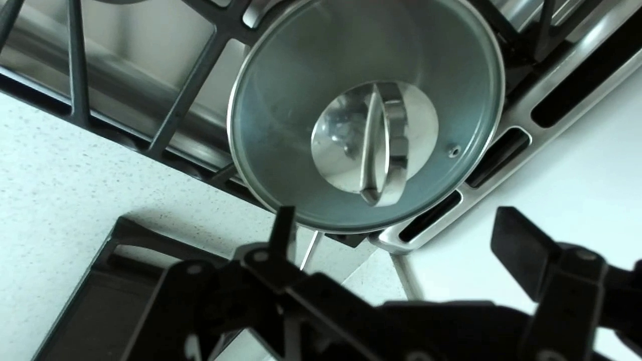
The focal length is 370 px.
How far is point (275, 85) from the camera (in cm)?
20.7
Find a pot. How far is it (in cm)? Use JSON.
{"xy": [339, 45], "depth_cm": 20.0}
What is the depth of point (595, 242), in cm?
33.4
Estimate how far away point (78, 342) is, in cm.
48.1
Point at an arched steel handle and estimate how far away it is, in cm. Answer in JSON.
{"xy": [386, 107], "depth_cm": 20.1}
